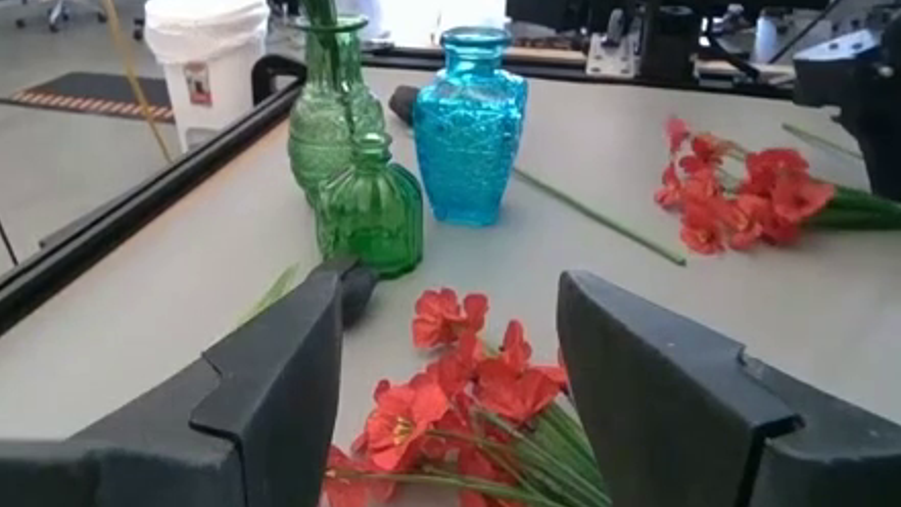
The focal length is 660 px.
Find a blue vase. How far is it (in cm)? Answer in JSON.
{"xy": [468, 119], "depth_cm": 42.1}
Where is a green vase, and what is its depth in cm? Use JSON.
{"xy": [368, 211], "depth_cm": 39.5}
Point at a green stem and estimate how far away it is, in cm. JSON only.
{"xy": [528, 178], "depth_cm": 52.6}
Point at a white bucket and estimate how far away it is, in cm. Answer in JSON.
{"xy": [205, 27], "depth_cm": 205.8}
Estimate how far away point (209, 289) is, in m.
0.397
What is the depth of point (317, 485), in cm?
9.0
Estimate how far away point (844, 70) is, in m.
0.402
